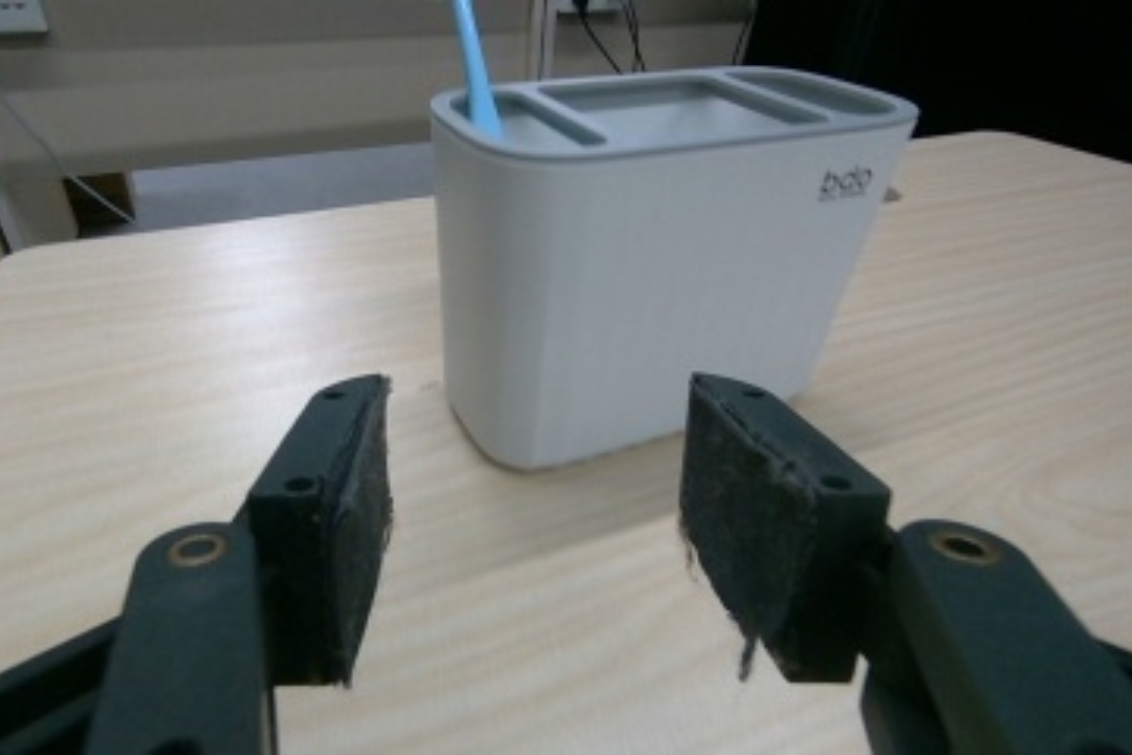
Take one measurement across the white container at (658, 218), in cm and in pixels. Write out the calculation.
True size ≈ 14.0 cm
Opposite edges: (442, 278), (857, 256)
Size in the image = √((857 - 442)² + (278 - 256)²) = 416 px
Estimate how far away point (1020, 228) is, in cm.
42.8
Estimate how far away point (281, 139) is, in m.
1.48
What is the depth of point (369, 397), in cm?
9.3
